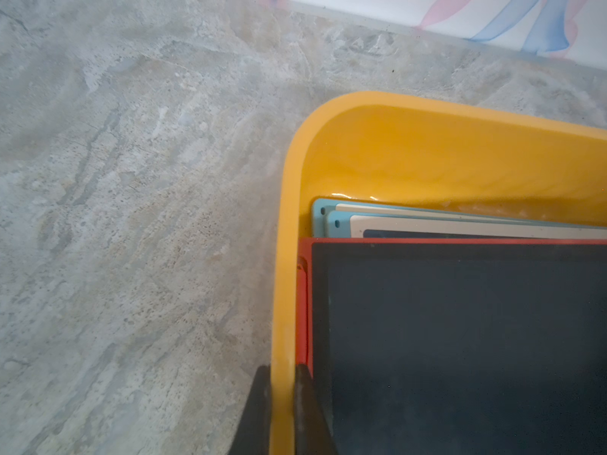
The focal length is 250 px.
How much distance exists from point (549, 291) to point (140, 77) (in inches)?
11.61

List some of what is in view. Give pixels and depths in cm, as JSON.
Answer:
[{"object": "red-framed black writing tablet", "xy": [475, 334], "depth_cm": 13.9}]

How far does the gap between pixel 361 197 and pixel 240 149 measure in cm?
9.5

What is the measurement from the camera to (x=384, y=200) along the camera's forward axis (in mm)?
194

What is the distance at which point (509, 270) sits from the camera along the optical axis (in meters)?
0.159

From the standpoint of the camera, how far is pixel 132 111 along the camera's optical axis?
169mm

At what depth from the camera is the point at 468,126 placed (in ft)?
0.465

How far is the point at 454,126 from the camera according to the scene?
14.1cm

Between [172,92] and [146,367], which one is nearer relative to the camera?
[146,367]

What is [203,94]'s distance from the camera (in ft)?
0.613

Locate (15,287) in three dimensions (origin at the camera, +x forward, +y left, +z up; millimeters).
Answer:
(126, 158, -31)

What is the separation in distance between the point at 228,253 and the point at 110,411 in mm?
97

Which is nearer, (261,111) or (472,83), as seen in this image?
(261,111)

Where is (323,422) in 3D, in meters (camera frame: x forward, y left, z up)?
(0.067, -0.005, -0.048)

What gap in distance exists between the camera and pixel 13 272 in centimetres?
12.7

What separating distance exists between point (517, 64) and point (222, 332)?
38.6 centimetres

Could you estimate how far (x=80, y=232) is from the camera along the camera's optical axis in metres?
0.141
